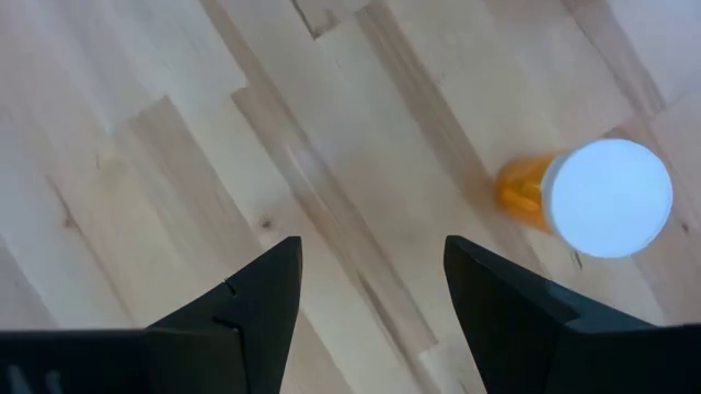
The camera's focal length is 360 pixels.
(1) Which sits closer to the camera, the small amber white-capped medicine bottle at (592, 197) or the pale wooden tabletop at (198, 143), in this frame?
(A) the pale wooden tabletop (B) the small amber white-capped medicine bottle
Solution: (B)
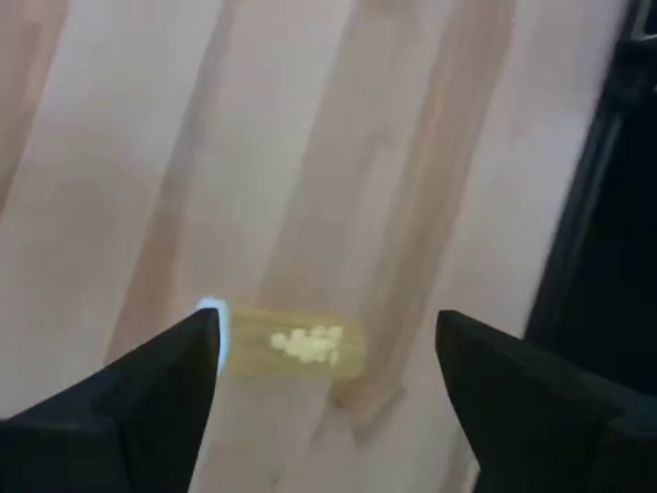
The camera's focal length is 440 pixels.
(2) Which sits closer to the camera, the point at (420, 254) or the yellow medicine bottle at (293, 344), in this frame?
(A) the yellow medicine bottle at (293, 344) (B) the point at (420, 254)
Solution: (A)
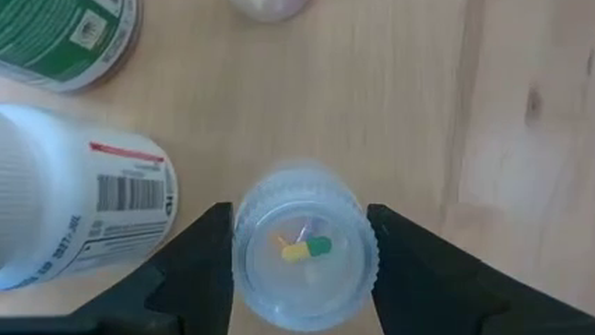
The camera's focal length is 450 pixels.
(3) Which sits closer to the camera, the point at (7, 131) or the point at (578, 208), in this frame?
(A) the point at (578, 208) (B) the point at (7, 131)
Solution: (B)
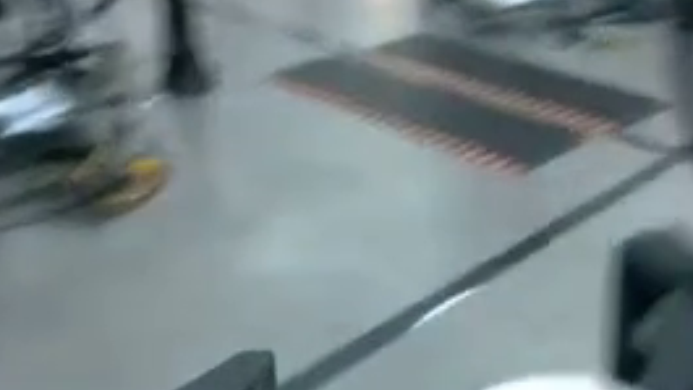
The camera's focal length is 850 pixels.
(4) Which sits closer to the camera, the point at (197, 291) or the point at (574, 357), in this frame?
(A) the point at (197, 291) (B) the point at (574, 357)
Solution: (B)
